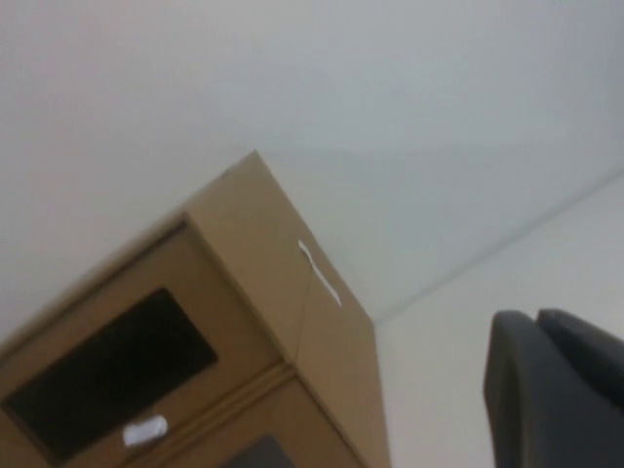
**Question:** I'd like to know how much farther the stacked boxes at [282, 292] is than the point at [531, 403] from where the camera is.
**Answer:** 42.6cm.

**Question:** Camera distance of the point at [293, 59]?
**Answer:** 66.9cm.

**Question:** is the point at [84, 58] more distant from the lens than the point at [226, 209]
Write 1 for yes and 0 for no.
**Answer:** 1

